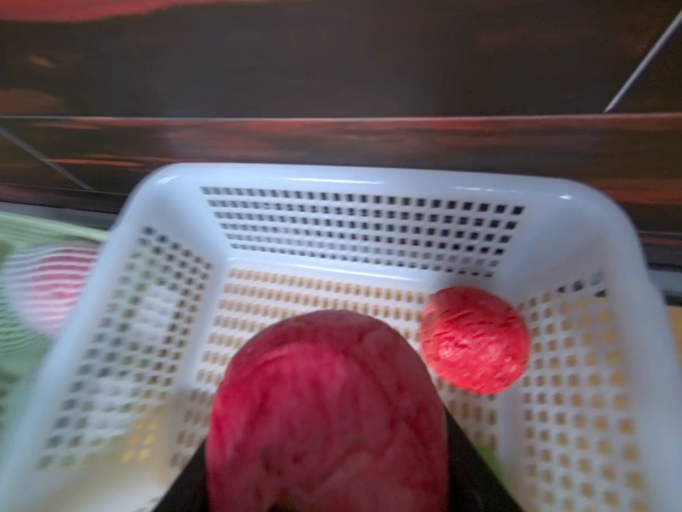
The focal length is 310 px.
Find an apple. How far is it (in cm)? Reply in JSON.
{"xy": [329, 401], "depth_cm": 6.3}
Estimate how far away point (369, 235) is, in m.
0.26
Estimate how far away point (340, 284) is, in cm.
29.7
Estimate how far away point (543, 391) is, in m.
0.20
